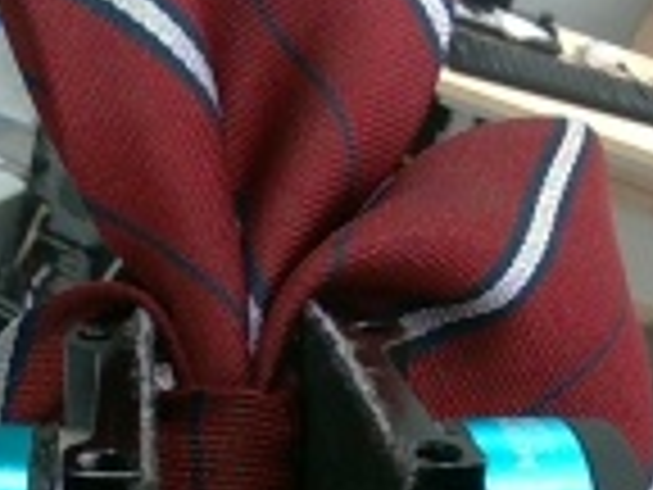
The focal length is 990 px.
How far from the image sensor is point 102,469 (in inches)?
3.00

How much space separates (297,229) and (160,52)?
24mm

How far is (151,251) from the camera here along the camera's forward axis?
0.334 ft

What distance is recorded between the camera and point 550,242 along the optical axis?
0.361ft

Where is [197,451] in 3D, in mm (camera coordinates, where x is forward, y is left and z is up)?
(99, 13, -21)

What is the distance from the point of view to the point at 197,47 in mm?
102

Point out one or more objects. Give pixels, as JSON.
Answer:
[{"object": "striped bow tie", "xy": [256, 151]}]

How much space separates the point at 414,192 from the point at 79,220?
4.867ft

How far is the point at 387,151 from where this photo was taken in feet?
0.382

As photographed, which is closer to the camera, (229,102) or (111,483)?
(111,483)

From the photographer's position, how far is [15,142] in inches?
88.18

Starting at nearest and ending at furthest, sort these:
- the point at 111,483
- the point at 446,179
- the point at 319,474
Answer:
1. the point at 111,483
2. the point at 319,474
3. the point at 446,179

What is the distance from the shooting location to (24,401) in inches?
4.31

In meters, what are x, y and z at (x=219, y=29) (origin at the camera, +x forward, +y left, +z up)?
(0.106, 0.012, 0.022)

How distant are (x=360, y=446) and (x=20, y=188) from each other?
68.33 inches

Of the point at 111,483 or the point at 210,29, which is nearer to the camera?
the point at 111,483

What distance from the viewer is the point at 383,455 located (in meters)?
0.079

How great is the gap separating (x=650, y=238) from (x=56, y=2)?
1773mm
